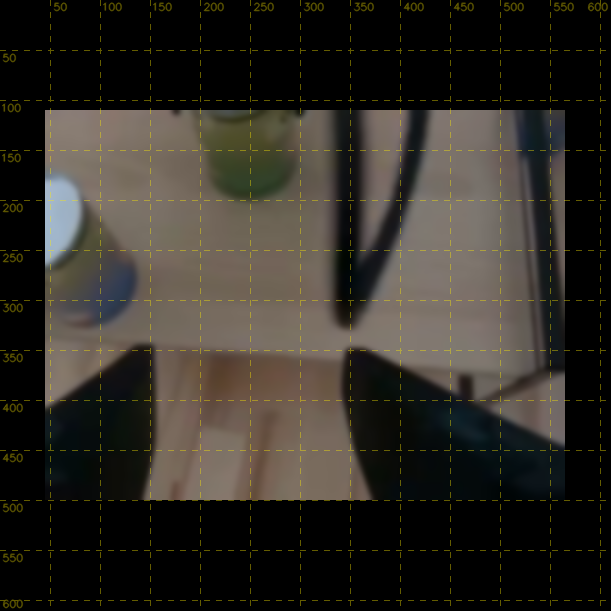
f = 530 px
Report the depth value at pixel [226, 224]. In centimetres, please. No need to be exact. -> 37cm or so.
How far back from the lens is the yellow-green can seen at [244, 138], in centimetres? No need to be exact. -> 31cm, roughly.
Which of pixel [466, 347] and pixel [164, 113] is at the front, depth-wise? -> Pixel [466, 347], it seems.
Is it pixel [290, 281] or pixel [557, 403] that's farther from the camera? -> Pixel [557, 403], by depth.
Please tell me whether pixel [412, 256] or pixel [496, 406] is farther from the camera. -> Pixel [496, 406], it's more distant.
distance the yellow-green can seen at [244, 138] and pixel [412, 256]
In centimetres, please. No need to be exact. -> Estimated: 13cm.
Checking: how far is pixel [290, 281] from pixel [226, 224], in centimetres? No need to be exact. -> I'd say 6cm.
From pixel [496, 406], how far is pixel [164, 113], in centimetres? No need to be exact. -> approx 36cm
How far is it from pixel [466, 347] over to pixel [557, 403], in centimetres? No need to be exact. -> My estimate is 18cm.
